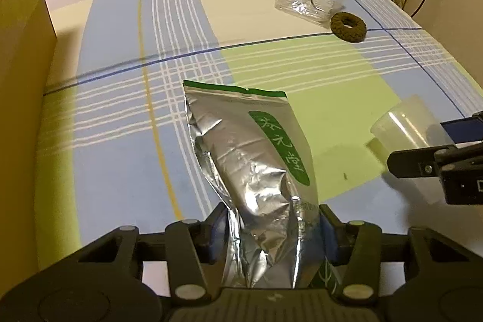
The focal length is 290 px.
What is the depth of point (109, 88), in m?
0.221
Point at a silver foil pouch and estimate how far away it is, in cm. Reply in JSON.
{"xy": [253, 154], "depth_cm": 14.4}
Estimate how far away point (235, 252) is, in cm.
12.7
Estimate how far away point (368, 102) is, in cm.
25.8
